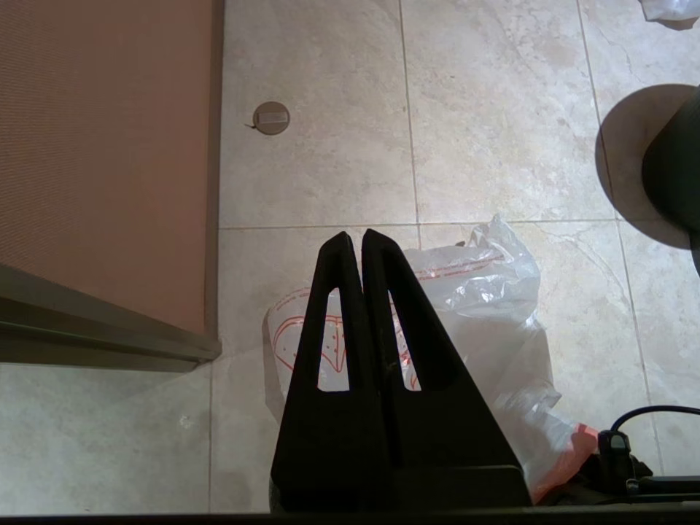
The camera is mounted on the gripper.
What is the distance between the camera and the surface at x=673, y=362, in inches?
That's 27.3 in.
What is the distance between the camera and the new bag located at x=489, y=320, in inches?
That's 23.3 in.
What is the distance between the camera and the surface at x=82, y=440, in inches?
That's 23.1 in.
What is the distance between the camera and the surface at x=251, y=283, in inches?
That's 26.2 in.
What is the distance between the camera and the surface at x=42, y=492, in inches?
That's 22.2 in.
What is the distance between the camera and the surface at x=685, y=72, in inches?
That's 31.8 in.
